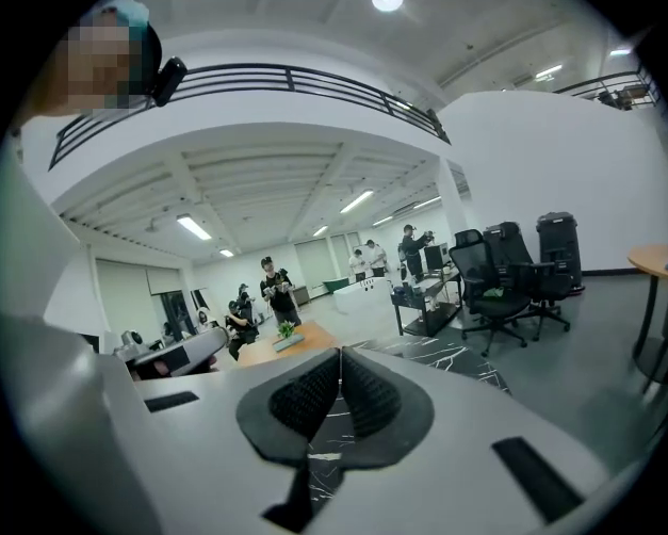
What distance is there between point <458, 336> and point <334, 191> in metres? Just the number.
3.42
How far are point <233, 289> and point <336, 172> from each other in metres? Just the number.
5.11
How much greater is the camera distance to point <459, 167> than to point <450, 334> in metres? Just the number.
0.85
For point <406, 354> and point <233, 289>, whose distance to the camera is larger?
point <233, 289>
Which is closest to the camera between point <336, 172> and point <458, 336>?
point <458, 336>
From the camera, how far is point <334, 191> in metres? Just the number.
3.35
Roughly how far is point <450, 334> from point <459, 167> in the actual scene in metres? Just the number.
3.20
